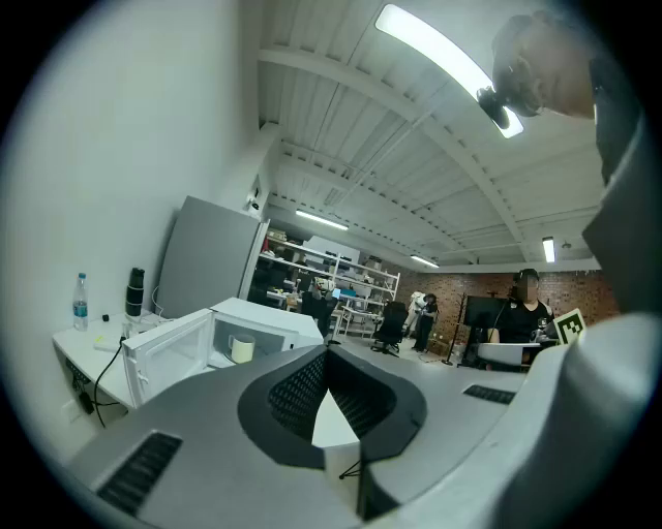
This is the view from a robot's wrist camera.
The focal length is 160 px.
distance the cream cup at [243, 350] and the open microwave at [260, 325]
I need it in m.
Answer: About 0.16 meters.
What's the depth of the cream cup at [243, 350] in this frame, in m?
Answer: About 0.55 meters.
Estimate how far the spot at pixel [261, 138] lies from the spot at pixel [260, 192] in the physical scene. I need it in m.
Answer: About 0.67 meters.
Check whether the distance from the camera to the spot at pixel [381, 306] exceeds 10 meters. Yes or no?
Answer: No.
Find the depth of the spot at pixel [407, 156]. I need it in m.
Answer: About 1.60 meters.
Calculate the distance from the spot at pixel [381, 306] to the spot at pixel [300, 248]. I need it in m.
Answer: About 2.81 meters.
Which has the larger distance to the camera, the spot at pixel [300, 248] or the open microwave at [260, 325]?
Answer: The spot at pixel [300, 248].
